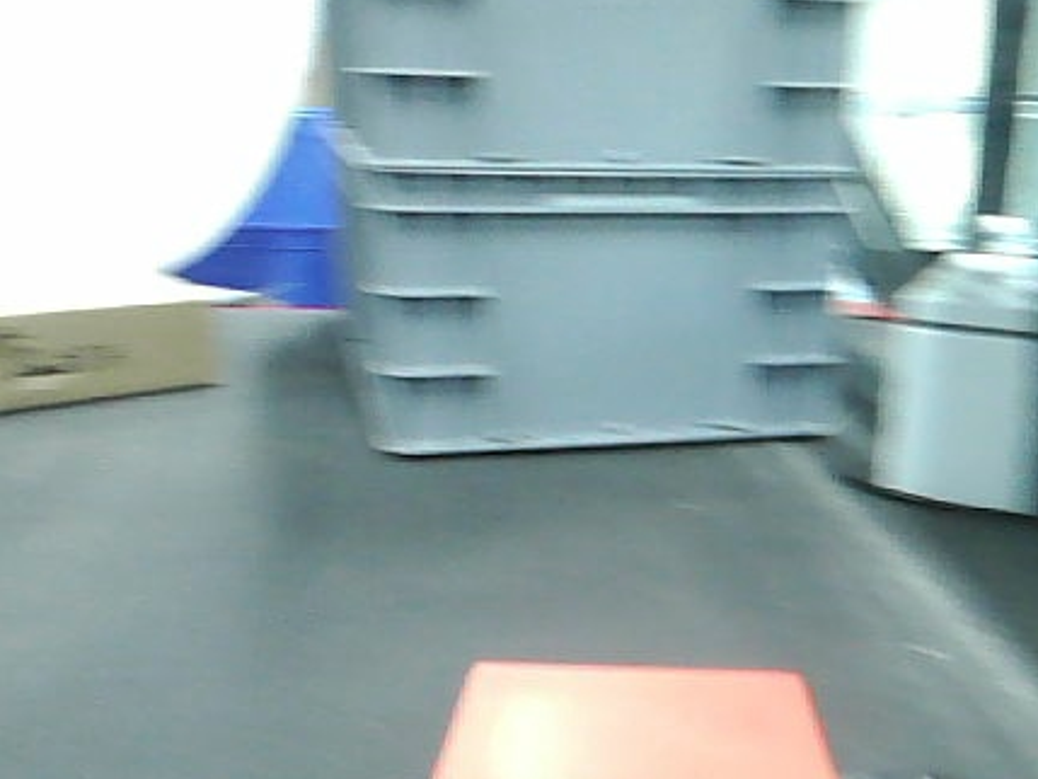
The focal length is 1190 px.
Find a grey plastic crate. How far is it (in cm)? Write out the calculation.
Pixel: (594, 221)
Edges: (598, 175), (598, 443)
Size in the image = 443 - 175 = 268 px
Actual size ~ 21.4 cm
Distance = focal length * actual size / size in the image = 1190 * 21.4 / 268 = 95.0 cm
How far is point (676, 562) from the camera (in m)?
0.80
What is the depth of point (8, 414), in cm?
103.7
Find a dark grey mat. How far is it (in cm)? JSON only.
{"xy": [158, 596], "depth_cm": 71.9}
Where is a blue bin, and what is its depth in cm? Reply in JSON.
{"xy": [291, 233], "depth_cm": 165.9}
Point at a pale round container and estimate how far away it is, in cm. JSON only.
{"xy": [969, 390], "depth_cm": 87.7}
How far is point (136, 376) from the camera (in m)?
1.10
